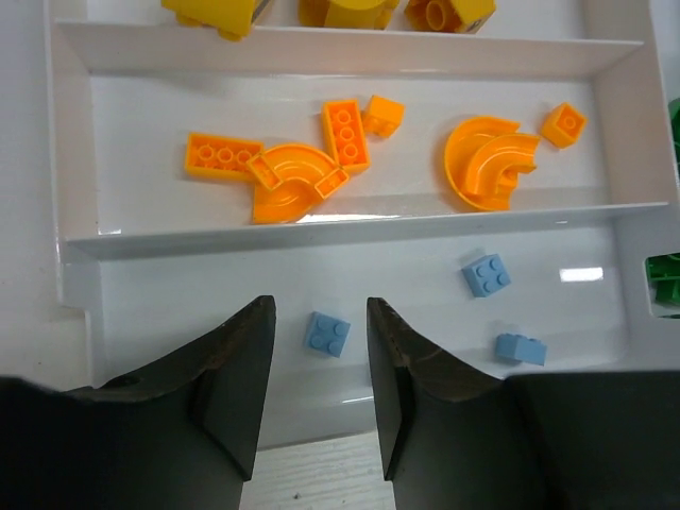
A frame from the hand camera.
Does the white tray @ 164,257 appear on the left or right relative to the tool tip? left
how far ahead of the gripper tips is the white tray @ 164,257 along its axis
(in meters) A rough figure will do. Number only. 0.03
